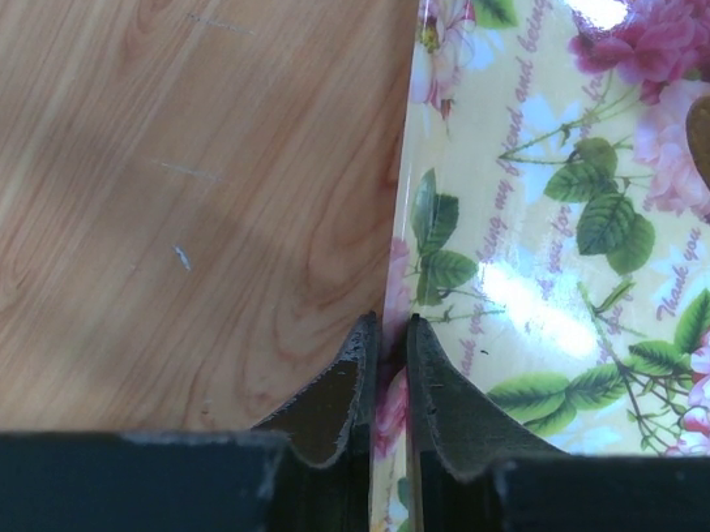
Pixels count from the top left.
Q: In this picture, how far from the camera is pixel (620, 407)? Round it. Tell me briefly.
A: Pixel (620, 407) sits 6 in from the camera.
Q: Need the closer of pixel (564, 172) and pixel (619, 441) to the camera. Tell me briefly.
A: Measured from the camera, the closer of pixel (564, 172) and pixel (619, 441) is pixel (564, 172).
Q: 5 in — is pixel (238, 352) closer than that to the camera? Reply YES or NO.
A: NO
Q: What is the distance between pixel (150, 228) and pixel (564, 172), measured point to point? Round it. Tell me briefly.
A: From pixel (150, 228) to pixel (564, 172) it is 4 in.
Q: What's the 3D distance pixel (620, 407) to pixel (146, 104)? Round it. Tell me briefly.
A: Measured point to point, pixel (620, 407) and pixel (146, 104) are 6 in apart.
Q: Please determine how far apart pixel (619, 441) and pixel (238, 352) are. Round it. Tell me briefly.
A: Pixel (238, 352) lies at a distance from pixel (619, 441) of about 4 in.
